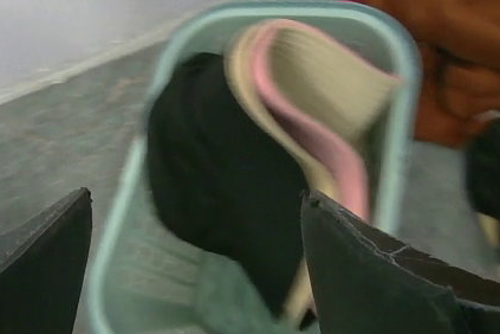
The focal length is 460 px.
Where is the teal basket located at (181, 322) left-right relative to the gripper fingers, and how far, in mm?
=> 16 mm to the left
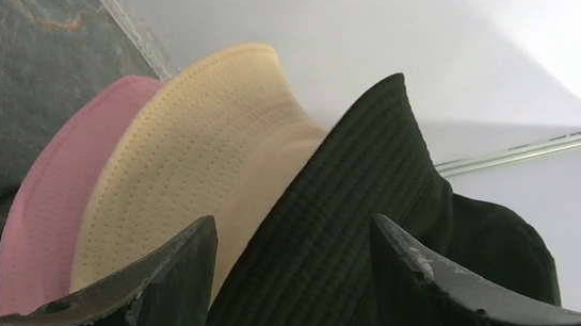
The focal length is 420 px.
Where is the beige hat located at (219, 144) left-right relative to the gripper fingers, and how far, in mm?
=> 38 mm to the left
